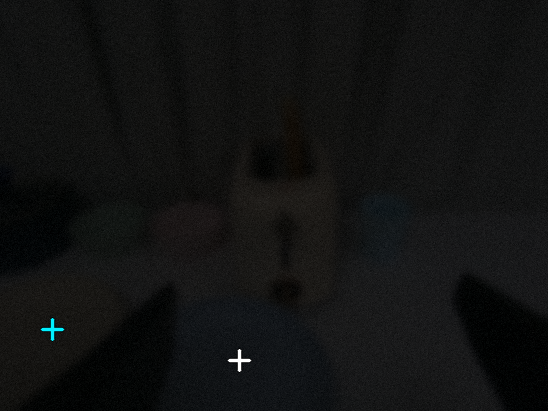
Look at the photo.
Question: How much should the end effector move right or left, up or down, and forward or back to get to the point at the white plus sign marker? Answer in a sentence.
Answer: 47 mm to the left, 261 mm down and 165 mm forward to get there.

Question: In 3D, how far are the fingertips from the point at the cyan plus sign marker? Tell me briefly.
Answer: Close to 438 mm.

